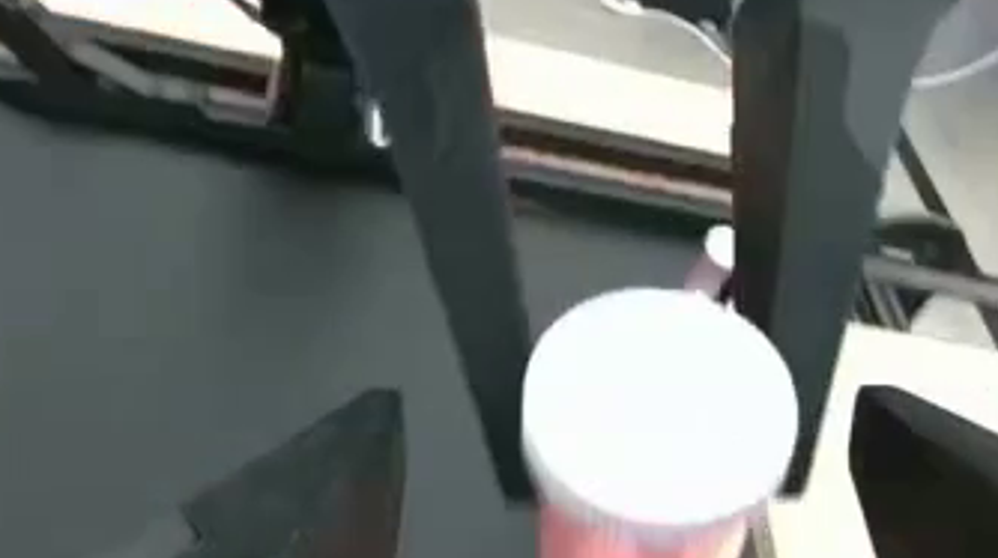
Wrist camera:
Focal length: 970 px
So how far away from us is the pink medicine bottle @ [658, 389] in this picture? Answer in a sentence.
=> Along the camera's viewing axis, the pink medicine bottle @ [658, 389] is 9.8 centimetres out.
What is the lateral distance, with direction, from the gripper tips to the pink medicine bottle @ [658, 389]? Answer in a sentence.
=> The TCP must translate sideways to align with the pink medicine bottle @ [658, 389], by 0.2 centimetres right.
